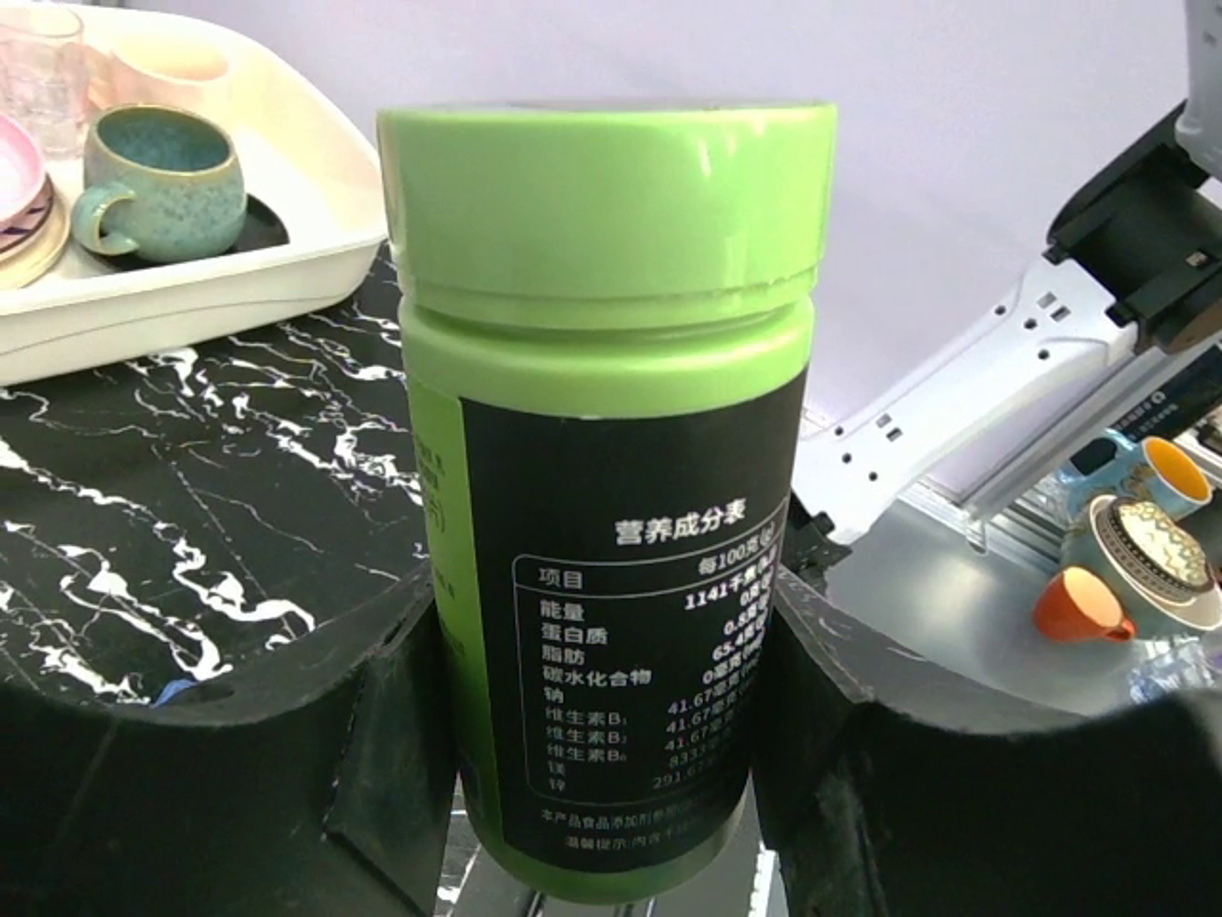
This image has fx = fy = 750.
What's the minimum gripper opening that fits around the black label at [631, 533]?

0.037 m

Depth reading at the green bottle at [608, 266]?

0.065 m

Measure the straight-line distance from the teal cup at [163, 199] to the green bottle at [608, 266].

0.578 m

